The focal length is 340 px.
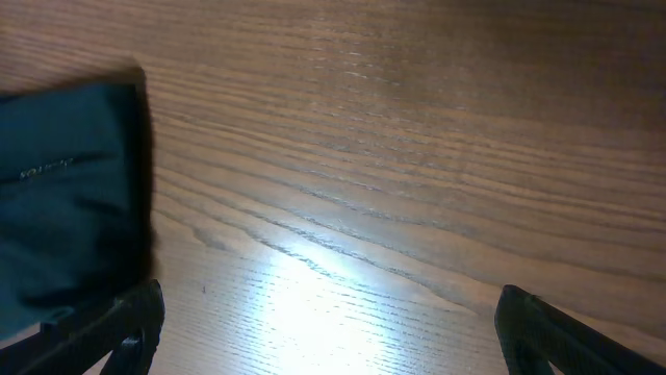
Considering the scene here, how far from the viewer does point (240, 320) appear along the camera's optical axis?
0.860ft

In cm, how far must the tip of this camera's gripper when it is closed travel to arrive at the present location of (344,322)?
16.2

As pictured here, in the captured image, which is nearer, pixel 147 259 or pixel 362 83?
pixel 362 83

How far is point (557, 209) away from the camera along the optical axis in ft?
0.671

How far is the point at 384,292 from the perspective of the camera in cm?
23.4

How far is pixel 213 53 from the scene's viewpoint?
0.239 meters

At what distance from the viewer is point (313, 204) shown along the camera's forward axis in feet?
0.779

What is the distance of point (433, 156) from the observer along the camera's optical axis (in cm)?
21.6

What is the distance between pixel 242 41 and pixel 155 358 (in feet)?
0.881

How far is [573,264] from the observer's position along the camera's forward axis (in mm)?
206

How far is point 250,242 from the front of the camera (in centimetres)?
25.2

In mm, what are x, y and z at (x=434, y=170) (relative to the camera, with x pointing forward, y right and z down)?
(217, 67, -10)

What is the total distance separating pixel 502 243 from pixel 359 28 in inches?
6.47

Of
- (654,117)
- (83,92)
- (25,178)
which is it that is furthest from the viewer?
(25,178)

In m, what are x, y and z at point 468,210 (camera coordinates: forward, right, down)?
(0.216, 0.089, 0.016)

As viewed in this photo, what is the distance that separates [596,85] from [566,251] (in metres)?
0.099

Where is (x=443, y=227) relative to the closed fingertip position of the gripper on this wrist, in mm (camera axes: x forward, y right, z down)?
(126, 75, -8)

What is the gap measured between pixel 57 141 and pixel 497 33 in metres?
0.323

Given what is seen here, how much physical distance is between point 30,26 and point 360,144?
0.923ft

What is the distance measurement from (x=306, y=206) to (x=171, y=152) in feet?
0.371

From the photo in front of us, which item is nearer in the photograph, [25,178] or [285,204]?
[285,204]

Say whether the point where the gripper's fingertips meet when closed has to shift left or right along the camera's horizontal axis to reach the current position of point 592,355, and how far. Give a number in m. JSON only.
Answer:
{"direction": "right", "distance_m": 0.049}

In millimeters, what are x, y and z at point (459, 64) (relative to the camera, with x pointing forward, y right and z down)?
(206, 79, -75)

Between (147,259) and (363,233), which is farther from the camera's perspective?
(147,259)

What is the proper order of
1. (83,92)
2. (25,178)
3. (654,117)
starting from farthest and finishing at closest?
(25,178) → (83,92) → (654,117)

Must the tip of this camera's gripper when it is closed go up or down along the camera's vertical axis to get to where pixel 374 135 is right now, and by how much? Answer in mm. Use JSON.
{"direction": "up", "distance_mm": 68}

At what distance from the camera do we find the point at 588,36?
19.0 cm
